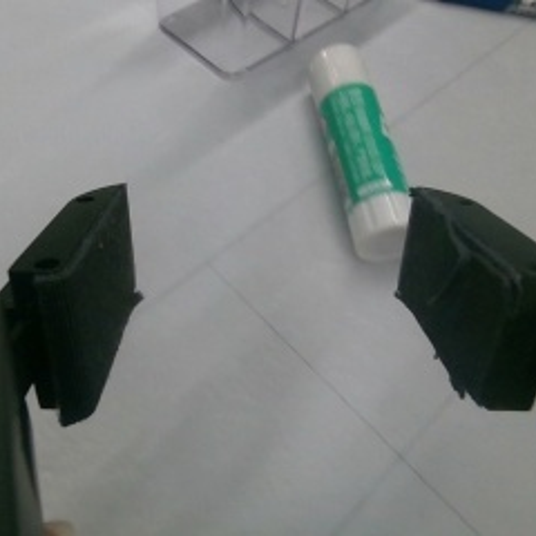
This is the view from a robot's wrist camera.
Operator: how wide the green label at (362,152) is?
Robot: 22mm
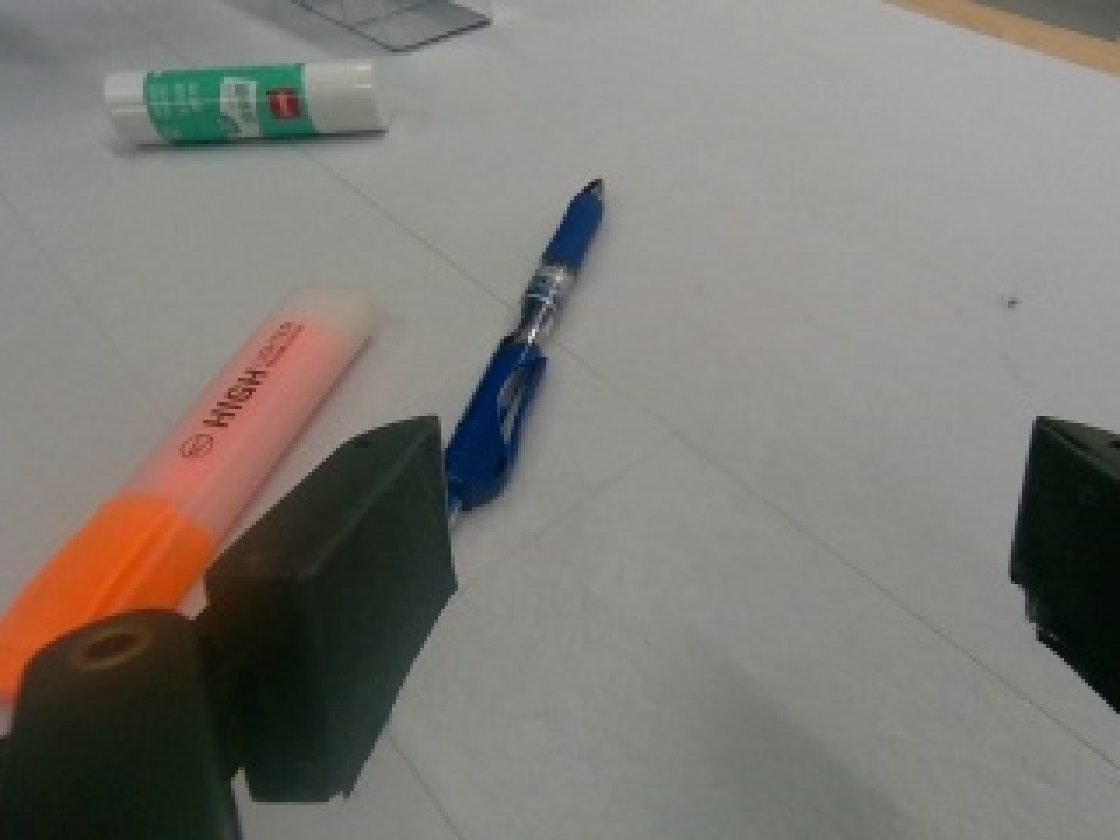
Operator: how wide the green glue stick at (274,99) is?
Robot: 24mm
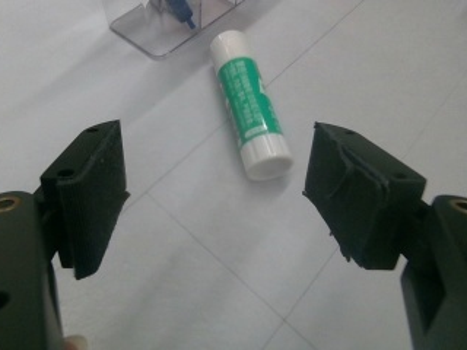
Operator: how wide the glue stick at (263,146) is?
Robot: 22mm
